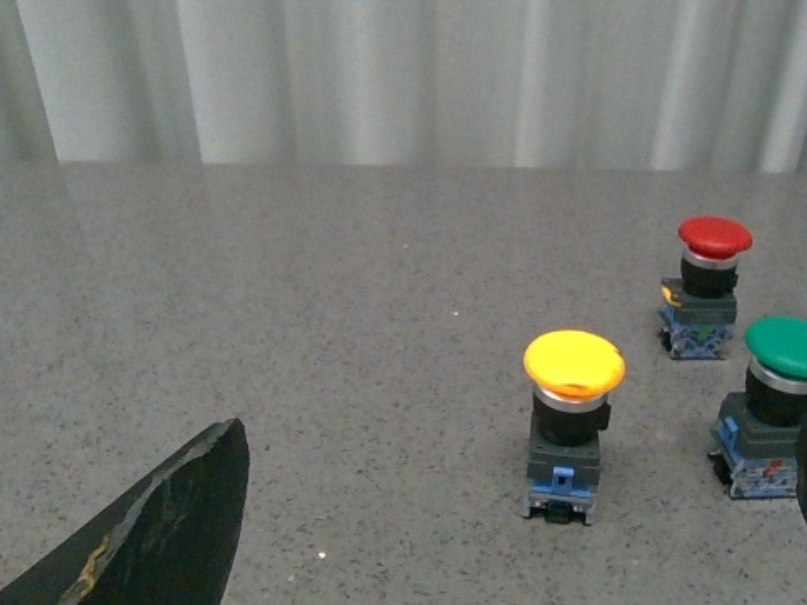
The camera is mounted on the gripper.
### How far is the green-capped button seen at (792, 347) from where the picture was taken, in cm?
27.0 cm

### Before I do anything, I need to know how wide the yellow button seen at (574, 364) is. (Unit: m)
0.040 m

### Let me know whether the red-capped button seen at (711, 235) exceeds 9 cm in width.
No

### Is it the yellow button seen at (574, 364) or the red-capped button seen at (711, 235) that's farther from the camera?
The red-capped button

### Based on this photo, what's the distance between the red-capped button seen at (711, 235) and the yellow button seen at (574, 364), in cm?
14.5 cm

